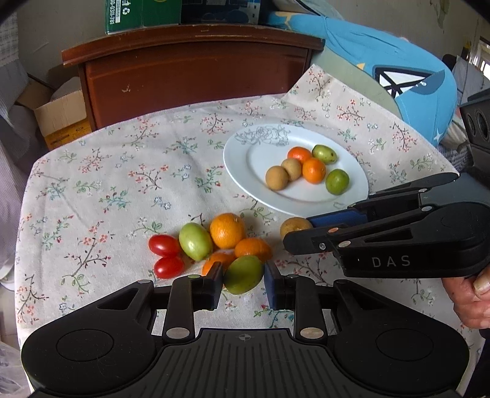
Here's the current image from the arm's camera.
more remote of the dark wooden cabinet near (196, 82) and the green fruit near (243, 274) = the dark wooden cabinet
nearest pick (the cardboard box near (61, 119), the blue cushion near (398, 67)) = the blue cushion
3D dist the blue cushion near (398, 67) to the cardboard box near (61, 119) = 66.1 centimetres
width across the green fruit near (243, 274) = 3.0 centimetres
